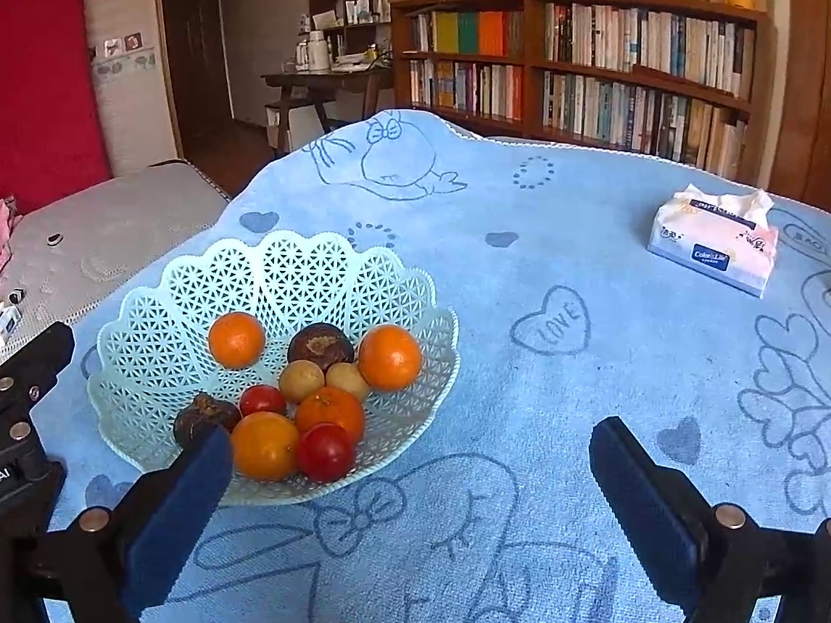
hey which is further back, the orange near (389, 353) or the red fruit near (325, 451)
orange
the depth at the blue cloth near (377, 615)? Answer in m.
0.157
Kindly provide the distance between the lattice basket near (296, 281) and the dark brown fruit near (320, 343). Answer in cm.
7.1
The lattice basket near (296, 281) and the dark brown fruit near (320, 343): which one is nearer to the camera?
dark brown fruit
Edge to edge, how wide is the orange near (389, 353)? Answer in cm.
3.6
